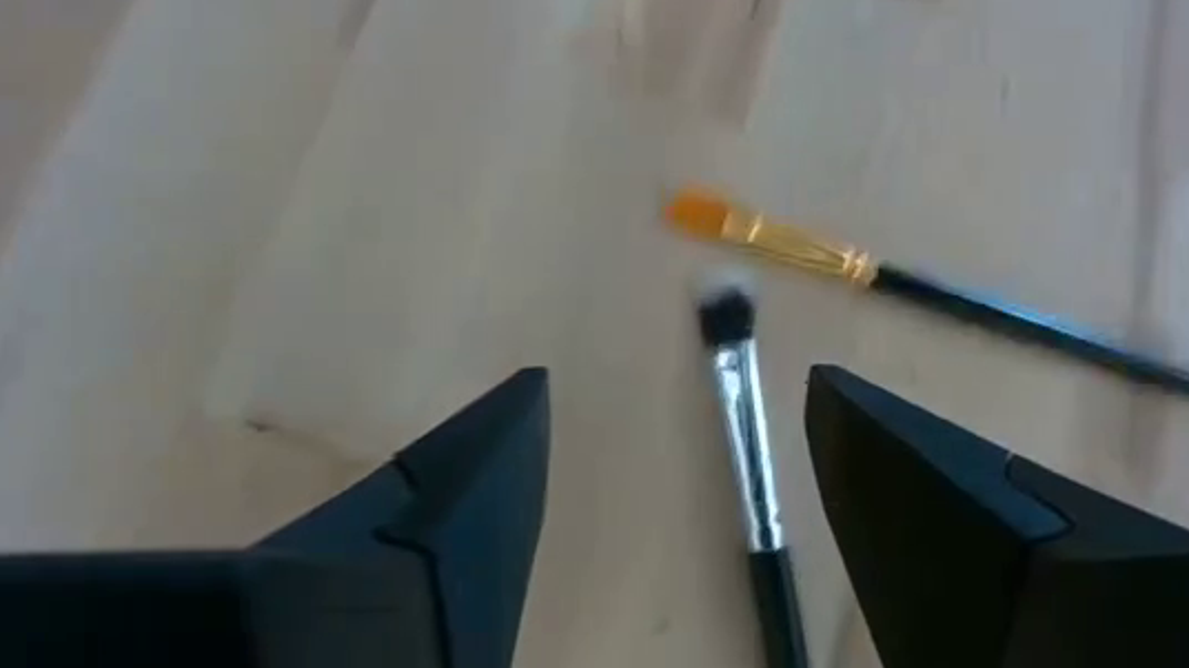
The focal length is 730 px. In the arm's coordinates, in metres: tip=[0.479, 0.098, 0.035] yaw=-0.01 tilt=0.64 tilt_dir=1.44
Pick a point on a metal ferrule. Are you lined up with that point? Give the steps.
Metal ferrule: at (735, 356)
Where the gripper would land if lowered vertically: (662, 423)
Error right in the picture ≈ 0.016 m
Error up in the picture ≈ 0.014 m
Picture right, in the arm's axes = (cos(yaw), sin(yaw)) = (cos(-0.01), sin(-0.01)) = (1.000, -0.010)
Picture up, in the arm's axes = (-sin(yaw), cos(yaw)) = (0.010, 1.000)
Move = error right · picture right + error up · picture up = 0.016 · (1.000, -0.010) + 0.014 · (0.010, 1.000) = (0.016, 0.014) m
Target = tip + move = (0.479, 0.098) + (0.016, 0.014) = (0.495, 0.112) m
Distance to move = √(0.016² + 0.014²) = 0.021 m
Lined up (within 0.02 m)? 0.021 ≥ 0.02, so no
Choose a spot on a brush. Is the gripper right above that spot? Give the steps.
Brush: at (715, 220)
Where the gripper would land if lowered vertically: (662, 423)
Error right in the picture ≈ 0.013 m
Error up in the picture ≈ 0.044 m
Picture right, in the arm's axes = (cos(yaw), sin(yaw)) = (cos(-0.01), sin(-0.01)) = (1.000, -0.010)
Picture up, in the arm's axes = (-sin(yaw), cos(yaw)) = (0.010, 1.000)
Move = error right · picture right + error up · picture up = 0.013 · (1.000, -0.010) + 0.044 · (0.010, 1.000) = (0.013, 0.044) m
Target = tip + move = (0.479, 0.098) + (0.013, 0.044) = (0.492, 0.142) m
Distance to move = √(0.013² + 0.044²) = 0.046 m
Lined up (within 0.02 m)? 0.046 ≥ 0.02, so no
